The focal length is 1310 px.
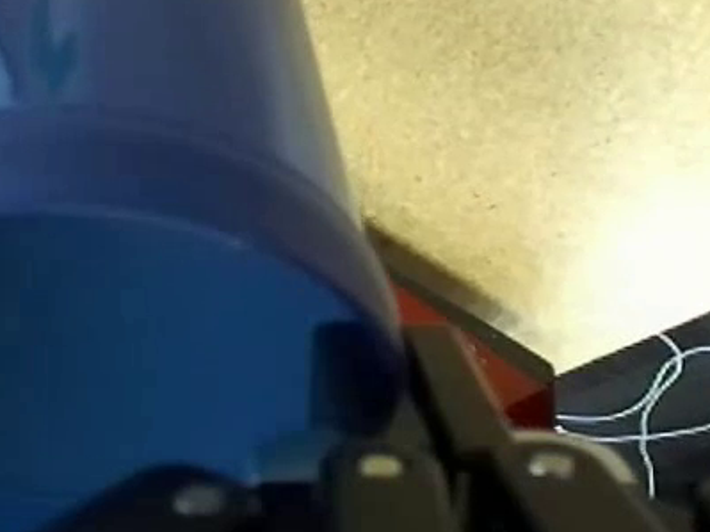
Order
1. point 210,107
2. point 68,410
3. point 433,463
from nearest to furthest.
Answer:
point 433,463, point 210,107, point 68,410

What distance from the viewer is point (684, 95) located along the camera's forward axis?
52.4 cm

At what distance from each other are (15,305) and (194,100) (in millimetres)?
61

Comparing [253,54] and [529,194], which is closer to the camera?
[253,54]

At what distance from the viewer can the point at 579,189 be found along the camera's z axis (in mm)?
569

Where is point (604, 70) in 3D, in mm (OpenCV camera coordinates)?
(93, -75, 516)

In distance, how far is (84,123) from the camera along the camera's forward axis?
0.14 meters

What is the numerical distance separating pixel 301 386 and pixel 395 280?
1.394ft

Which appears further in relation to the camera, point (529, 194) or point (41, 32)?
point (529, 194)

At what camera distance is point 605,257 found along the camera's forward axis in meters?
0.60

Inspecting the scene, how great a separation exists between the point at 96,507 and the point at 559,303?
0.53 m

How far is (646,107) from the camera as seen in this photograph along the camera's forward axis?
20.87 inches

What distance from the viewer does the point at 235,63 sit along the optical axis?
6.58 inches

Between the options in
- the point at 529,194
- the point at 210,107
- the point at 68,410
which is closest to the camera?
the point at 210,107

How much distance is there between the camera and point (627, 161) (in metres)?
0.55

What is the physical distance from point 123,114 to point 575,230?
0.46 metres

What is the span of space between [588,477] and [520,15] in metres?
0.38

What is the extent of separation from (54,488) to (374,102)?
1.183 feet

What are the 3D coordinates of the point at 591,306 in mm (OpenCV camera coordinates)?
(108, 19, 632)

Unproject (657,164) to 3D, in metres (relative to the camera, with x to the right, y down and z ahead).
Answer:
(0.121, -0.041, 0.555)

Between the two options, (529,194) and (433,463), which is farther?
(529,194)

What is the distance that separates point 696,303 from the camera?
623mm

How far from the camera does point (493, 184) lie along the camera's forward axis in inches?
22.44
